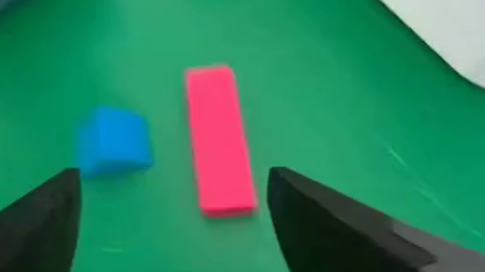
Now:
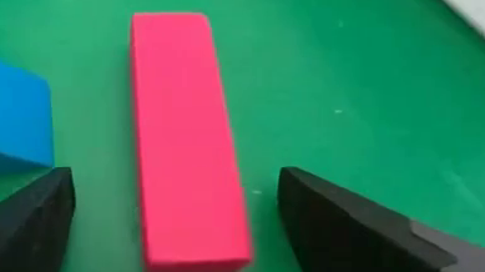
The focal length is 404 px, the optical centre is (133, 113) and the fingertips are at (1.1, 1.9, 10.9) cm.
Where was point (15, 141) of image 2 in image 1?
[132, 153]
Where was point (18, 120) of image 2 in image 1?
[132, 141]
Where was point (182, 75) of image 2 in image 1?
[218, 109]
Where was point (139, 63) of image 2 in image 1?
[191, 102]
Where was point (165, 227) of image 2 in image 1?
[209, 190]
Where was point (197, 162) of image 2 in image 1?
[226, 157]
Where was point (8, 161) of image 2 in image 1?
[128, 164]
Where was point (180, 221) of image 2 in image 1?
[217, 187]
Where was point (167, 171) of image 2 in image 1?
[211, 162]
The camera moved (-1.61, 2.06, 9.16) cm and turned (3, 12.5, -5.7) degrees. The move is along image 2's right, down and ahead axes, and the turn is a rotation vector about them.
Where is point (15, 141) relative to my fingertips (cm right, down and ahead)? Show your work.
Same point in image 1: (132, 153)
Lens distortion: small
With the camera's turn undone = (132, 153) rotated by (-3, -12.5, 5.7) degrees = (37, 171)
Shift in y = 171 − 141 = 30 px
Pixels from centre = 171 − 113 = 58 px
Depth = (focal length × move down − pixels from centre × move ahead) ÷ shift = (404 × 2.06 − 58 × 9.16) ÷ 30 = (832.24 − 531.28) ÷ 30 = 300.96 ÷ 30 = 10.0 cm
Right of the camera = (x − centre x) × depth ÷ focal length = (15 − 133) × 10.0 ÷ 404 = -2.9 cm
Down from the camera = (y − centre y) × depth ÷ focal length = (141 − 113) × 10.0 ÷ 404 = 0.7 cm
Offset = (right, down, depth) − fingertips = (-2.9, 0.7, 10.0) − (1.1, 1.9, 10.9) = (-4.0, -1.2, -0.9) cm
Between the fingers? maybe
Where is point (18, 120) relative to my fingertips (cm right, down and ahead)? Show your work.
Same point in image 1: (132, 141)
Lens distortion: small
With the camera's turn undone = (132, 141) rotated by (-3, -12.5, 5.7) degrees = (38, 159)
Shift in y = 159 − 120 = 39 px
Pixels from centre = 159 − 113 = 46 px
Depth = (focal length × move down − pixels from centre × move ahead) ÷ shift = (404 × 2.06 − 46 × 9.16) ÷ 39 = (832.24 − 421.36) ÷ 39 = 410.88 ÷ 39 = 10.5 cm
Right of the camera = (x − centre x) × depth ÷ focal length = (18 − 133) × 10.5 ÷ 404 = -3.0 cm
Down from the camera = (y − centre y) × depth ÷ focal length = (120 − 113) × 10.5 ÷ 404 = 0.2 cm
Offset = (right, down, depth) − fingertips = (-3.0, 0.2, 10.5) − (1.1, 1.9, 10.9) = (-4.1, -1.7, -0.4) cm
Between the fingers? maybe
